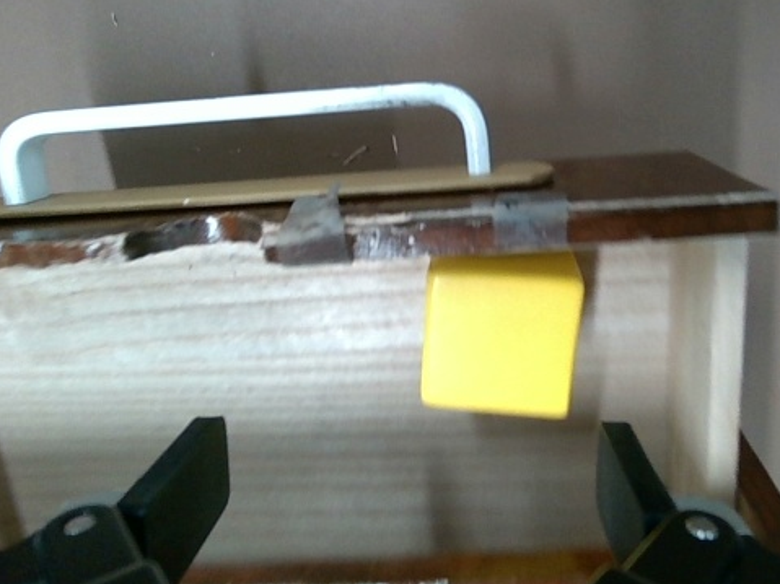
Operator: Packing a shelf left to right in the order shown in the photo, does the handle go in after or before the yellow block located at x=500, y=335?
Robot: before
Operator: To move the view from the yellow block located at x=500, y=335 over to the handle, should the camera pan right or left?
Robot: left
